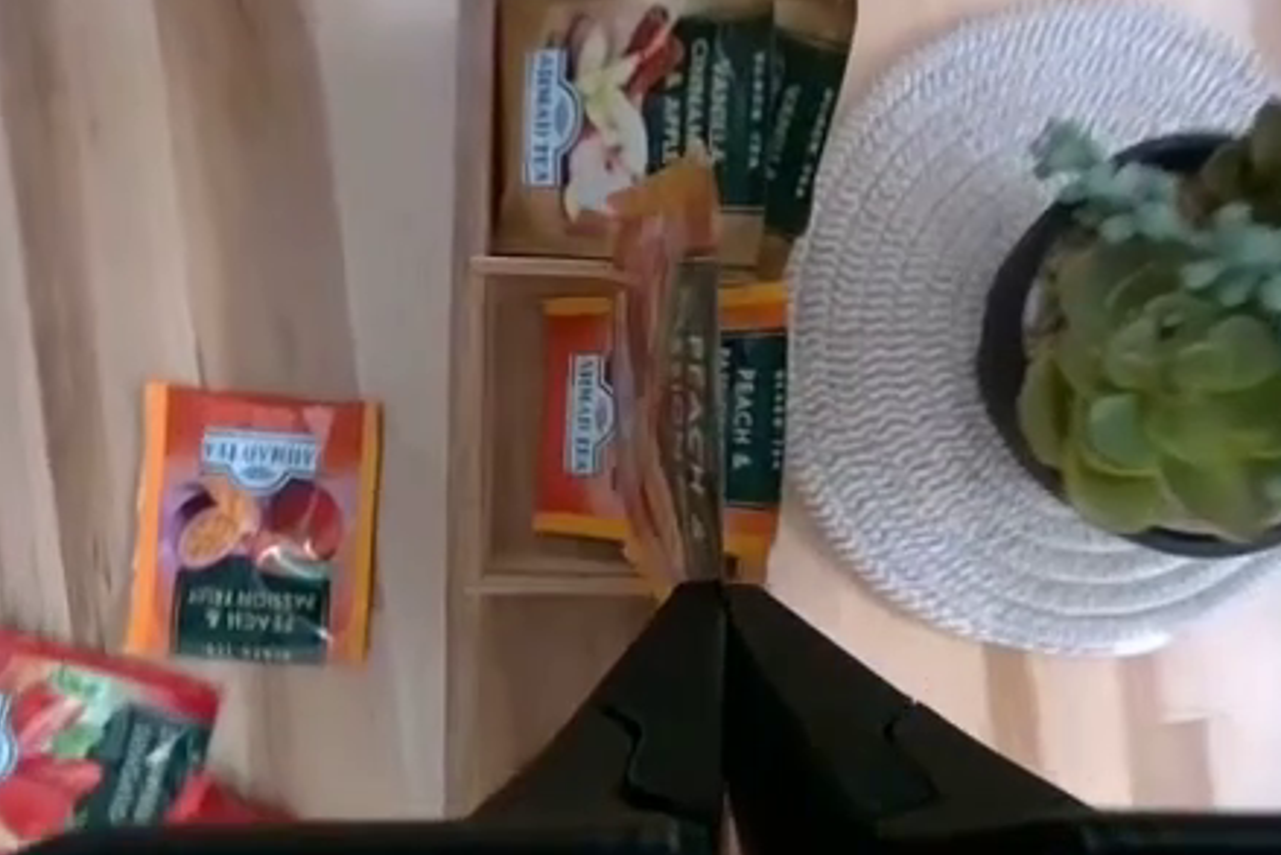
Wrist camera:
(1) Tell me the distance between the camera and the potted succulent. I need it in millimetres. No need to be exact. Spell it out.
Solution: one hundred ninety-one millimetres
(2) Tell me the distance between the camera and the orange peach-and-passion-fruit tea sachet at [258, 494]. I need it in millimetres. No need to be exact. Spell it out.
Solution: two hundred sixty-five millimetres
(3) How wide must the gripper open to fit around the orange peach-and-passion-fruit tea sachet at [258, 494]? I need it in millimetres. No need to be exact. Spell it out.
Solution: sixty-four millimetres
